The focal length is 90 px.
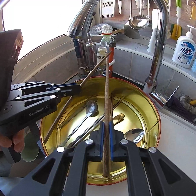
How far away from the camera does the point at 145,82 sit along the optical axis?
28.0cm

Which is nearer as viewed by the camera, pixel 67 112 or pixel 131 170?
pixel 131 170

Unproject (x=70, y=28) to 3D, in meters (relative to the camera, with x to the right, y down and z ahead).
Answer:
(-0.062, -0.143, 0.145)

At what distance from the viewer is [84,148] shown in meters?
0.069

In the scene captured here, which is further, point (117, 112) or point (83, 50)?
point (83, 50)

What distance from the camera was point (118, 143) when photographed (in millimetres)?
77

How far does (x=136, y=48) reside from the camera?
0.359 meters

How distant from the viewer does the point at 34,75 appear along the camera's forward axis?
13.75 inches

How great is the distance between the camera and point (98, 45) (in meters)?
0.450

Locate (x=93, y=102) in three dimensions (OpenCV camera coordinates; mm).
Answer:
(-13, 14, 273)

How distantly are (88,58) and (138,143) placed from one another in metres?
0.391

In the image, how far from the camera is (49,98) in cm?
9.9

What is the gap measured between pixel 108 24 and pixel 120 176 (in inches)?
28.28

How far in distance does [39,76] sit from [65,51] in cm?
18.9

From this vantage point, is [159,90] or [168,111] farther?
[159,90]

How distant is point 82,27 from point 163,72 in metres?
0.342

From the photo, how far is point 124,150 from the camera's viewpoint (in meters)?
0.069

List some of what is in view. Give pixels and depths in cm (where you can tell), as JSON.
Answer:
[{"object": "round gold tin", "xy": [136, 93], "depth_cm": 23.4}, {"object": "gold spoon", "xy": [119, 117], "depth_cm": 25.7}, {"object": "chrome faucet", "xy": [159, 45], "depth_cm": 16.6}, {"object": "white board", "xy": [181, 143]}, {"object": "wooden chopstick", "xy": [89, 75]}]
